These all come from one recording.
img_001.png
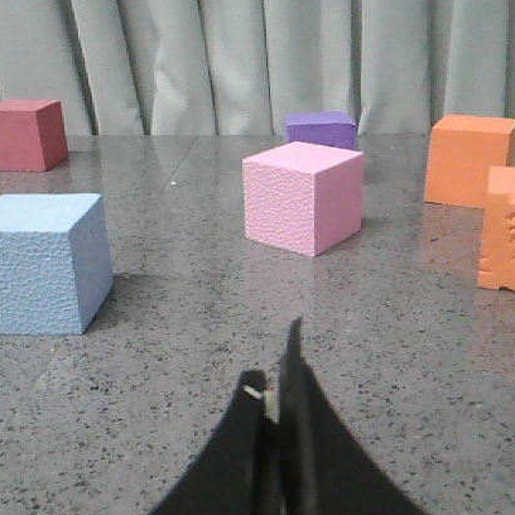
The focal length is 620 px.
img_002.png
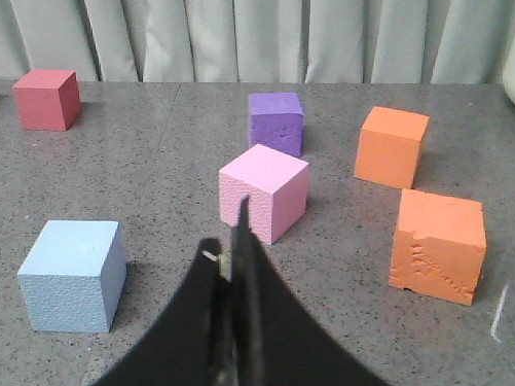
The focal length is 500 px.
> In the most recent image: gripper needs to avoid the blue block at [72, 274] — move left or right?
Right.
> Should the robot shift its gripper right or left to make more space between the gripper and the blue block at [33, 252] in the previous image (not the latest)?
Right.
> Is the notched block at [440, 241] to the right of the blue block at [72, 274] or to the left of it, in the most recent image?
Right.
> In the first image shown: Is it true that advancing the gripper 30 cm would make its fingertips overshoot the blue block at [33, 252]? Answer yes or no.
Yes.
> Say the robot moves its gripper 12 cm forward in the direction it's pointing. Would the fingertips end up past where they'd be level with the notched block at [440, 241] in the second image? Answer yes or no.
No.
